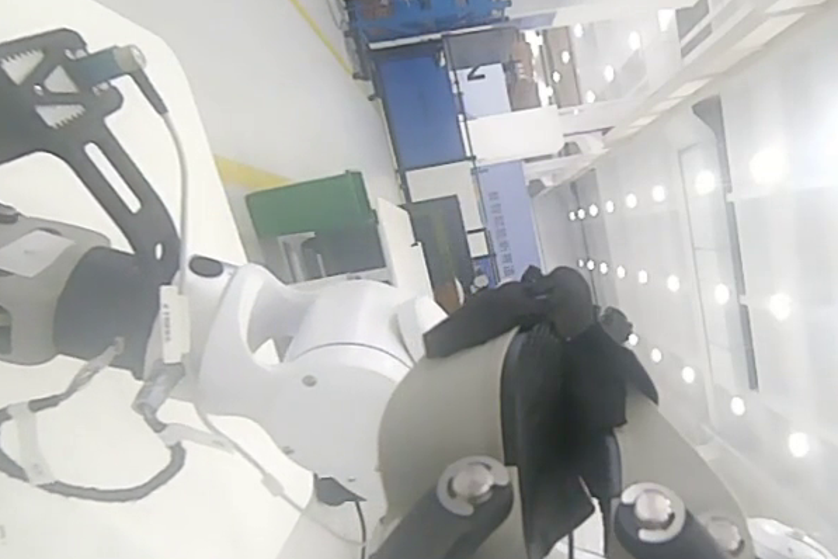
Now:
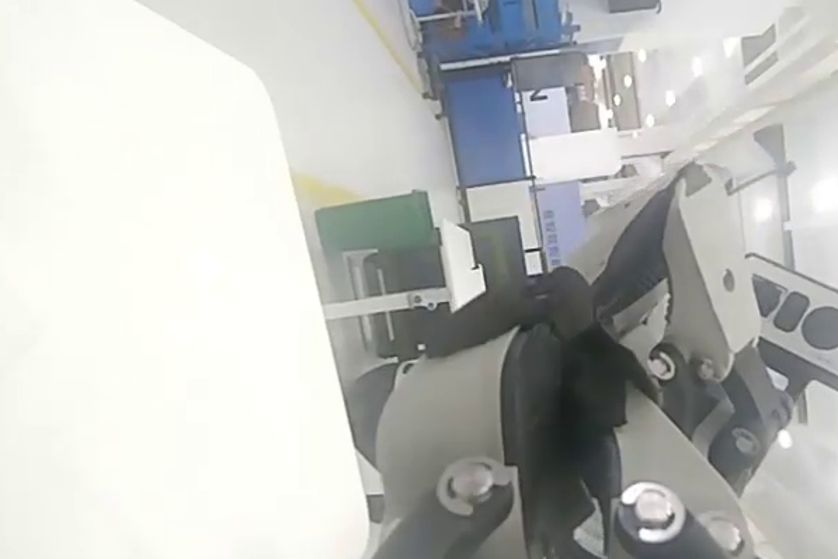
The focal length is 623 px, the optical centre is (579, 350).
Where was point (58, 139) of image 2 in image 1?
out of view
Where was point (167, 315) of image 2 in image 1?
hidden
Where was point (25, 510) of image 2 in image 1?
out of view
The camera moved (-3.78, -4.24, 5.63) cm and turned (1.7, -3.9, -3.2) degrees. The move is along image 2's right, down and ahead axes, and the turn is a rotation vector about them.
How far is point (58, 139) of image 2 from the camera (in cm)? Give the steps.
In image 1: out of view, so can't triangulate
Depth by eye ~ 38.7 cm
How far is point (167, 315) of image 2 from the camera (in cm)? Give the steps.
In image 1: hidden, so can't triangulate
Depth by eye ~ 47.1 cm
